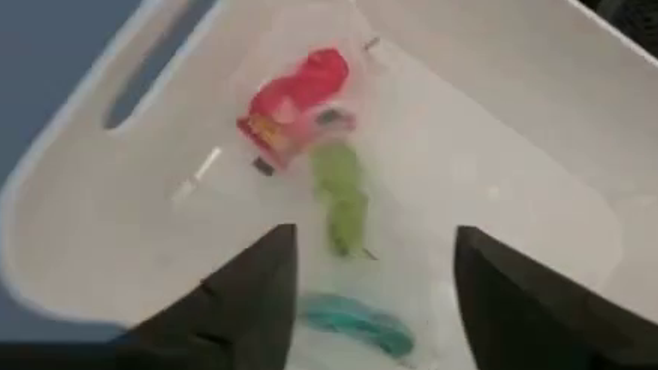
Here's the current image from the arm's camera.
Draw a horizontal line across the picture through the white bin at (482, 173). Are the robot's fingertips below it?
Yes.
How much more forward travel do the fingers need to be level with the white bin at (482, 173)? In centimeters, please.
About 9.5 cm.
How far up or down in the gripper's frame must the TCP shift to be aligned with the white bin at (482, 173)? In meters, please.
Move the gripper 0.022 m down.
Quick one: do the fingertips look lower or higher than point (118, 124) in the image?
The fingertips are lower in the image.
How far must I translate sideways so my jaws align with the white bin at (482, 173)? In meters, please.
It's 0.052 m to the right.
